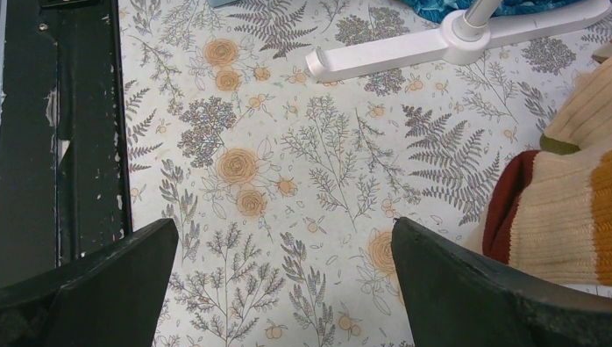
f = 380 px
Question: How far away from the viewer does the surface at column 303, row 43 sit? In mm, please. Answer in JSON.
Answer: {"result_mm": 450}

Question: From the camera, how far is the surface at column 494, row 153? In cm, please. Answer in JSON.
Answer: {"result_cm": 40.8}

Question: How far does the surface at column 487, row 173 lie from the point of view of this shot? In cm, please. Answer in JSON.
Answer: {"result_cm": 39.8}

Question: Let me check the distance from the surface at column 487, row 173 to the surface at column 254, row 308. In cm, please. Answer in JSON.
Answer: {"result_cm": 26.9}

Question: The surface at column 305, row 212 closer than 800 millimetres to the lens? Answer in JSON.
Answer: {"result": true}

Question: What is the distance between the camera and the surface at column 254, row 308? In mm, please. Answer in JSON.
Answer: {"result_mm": 329}

